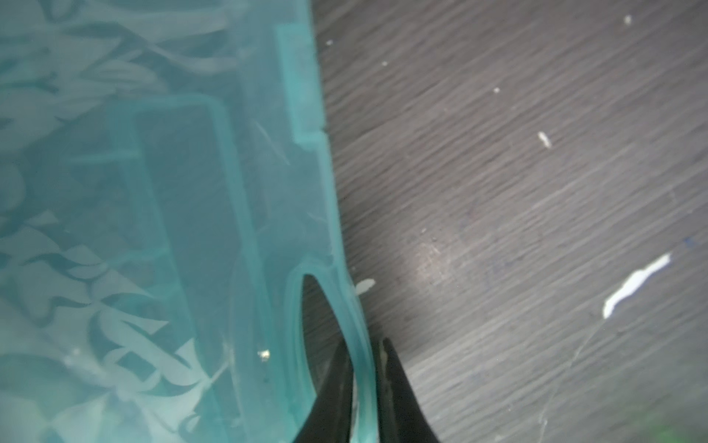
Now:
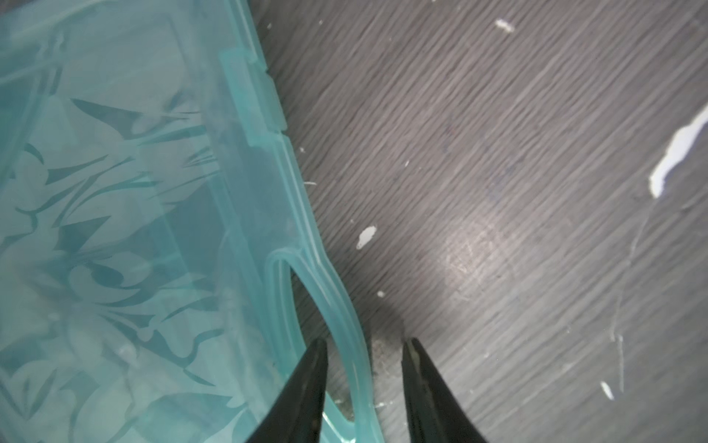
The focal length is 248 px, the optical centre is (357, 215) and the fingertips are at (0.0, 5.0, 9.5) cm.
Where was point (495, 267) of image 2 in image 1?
[469, 344]
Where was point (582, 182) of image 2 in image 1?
[559, 291]
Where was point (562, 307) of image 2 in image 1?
[511, 389]
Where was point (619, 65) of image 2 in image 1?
[614, 207]
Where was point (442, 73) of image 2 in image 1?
[481, 159]
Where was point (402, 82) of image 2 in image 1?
[444, 154]
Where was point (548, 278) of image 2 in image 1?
[508, 363]
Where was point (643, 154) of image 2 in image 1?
[607, 282]
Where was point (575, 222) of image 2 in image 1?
[544, 322]
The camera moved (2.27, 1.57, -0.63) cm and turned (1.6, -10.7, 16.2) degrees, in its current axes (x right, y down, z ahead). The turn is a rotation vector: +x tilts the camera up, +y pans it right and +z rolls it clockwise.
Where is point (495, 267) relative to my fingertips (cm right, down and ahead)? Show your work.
Same point in image 1: (469, 344)
Lens distortion: small
Without the rotation = (469, 344) rotated by (-1.6, 10.7, -16.2) degrees = (572, 321)
Shift in x = 572 - 495 = 77 px
Pixels from centre = 572 - 357 = 215 px
Depth = (focal length · move right - pixels from centre · move ahead) / shift = (248 · 2.27 - 215 · (-0.63)) / 77 = (562.96 - (-135.45)) / 77 = 698.41 / 77 = 9.1 cm
Right of the camera = (x - centre x) · depth / focal length = (495 - 357) · 9.1 / 248 = 5.1 cm
Down from the camera = (y - centre y) · depth / focal length = (267 - 215) · 9.1 / 248 = 1.9 cm
Offset = (right, down, depth) - fingertips = (5.1, 1.9, 9.1) - (0.0, 5.0, 9.5) = (5.1, -3.1, -0.4) cm
Between the fingers? no
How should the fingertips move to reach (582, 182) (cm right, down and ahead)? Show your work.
Same point in image 1: (559, 291)
Lens distortion: small
Without the rotation = (559, 291) rotated by (-1.6, 10.7, -16.2) degrees = (671, 235)
Shift in x = 671 - 582 = 89 px
Pixels from centre = 671 - 357 = 314 px
Depth = (focal length · move right - pixels from centre · move ahead) / shift = (248 · 2.27 - 314 · (-0.63)) / 89 = (562.96 - (-197.82)) / 89 = 760.78 / 89 = 8.5 cm
Right of the camera = (x - centre x) · depth / focal length = (582 - 357) · 8.5 / 248 = 7.7 cm
Down from the camera = (y - centre y) · depth / focal length = (182 - 215) · 8.5 / 248 = -1.1 cm
Offset = (right, down, depth) - fingertips = (7.7, -1.1, 8.5) - (0.0, 5.0, 9.5) = (7.7, -6.1, -1.0) cm
Between the fingers? no
